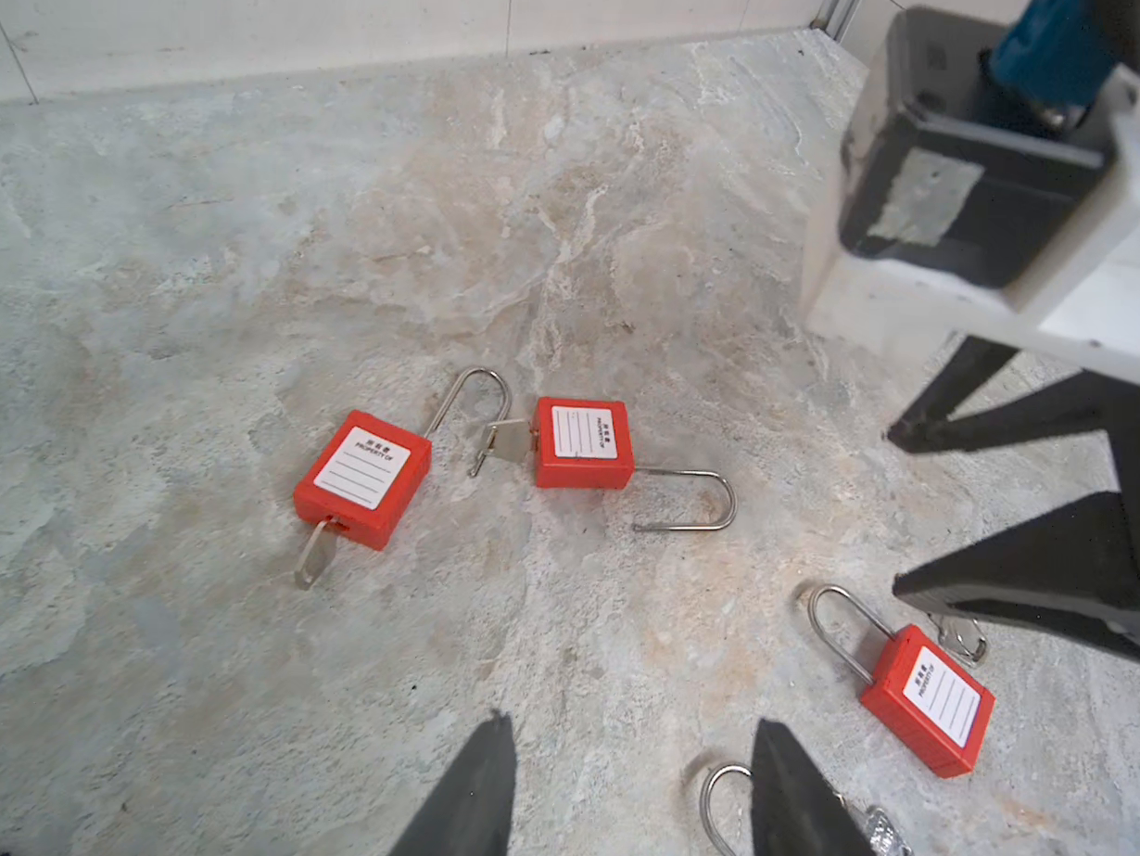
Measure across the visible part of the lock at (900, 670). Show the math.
Physical size ≈ 4.3 cm
Edges: (867, 707), (931, 639)
Size in pixels = sqrt((931 - 867)^2 + (707 - 639)^2) = 93 px
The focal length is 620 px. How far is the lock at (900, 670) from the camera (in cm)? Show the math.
Distance from the camera = focal length * physical size / size in pixels = 620 * 4.3 / 93 = 28.7 cm
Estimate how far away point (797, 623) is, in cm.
29.8
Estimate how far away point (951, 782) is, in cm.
27.5
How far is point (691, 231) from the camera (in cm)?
45.7
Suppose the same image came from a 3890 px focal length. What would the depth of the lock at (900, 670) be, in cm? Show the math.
Distance from the camera = focal length * physical size / size in pixels = 3890 * 4.3 / 93 = 179.9 cm
